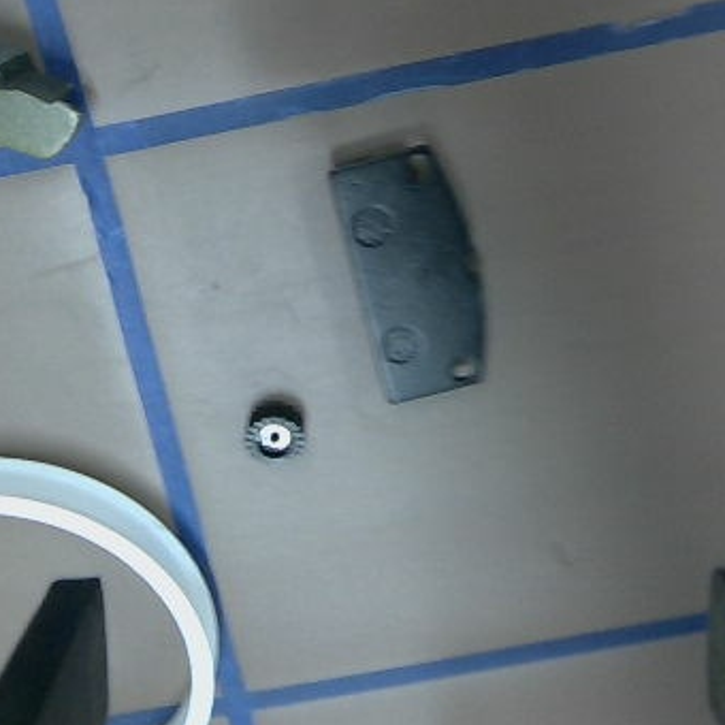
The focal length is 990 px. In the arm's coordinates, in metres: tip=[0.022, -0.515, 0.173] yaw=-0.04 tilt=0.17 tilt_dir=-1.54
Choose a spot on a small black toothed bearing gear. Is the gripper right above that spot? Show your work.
Small black toothed bearing gear: at (278, 436)
Where the gripper would land: (356, 263)
Gap right in the image ≈ -0.028 m
Gap up in the image ≈ -0.067 m
Image right, in the arm's axes = (cos(yaw), sin(yaw)) = (cos(-0.04), sin(-0.04)) = (0.999, -0.040)
Image up, in the arm's axes = (-sin(yaw), cos(yaw)) = (0.040, 0.999)
Move = gap right × image right + gap up × image up = -0.028 × (0.999, -0.040) + (-0.067) × (0.040, 0.999) = (-0.031, -0.066) m
Goal = tip + move = (0.022, -0.515) + (-0.031, -0.066) = (-0.009, -0.581) m
Distance to move = √((-0.031)² + (-0.066)²) = 0.073 m
Lined up (within 0.02 m)? 0.073 ≥ 0.02, so no
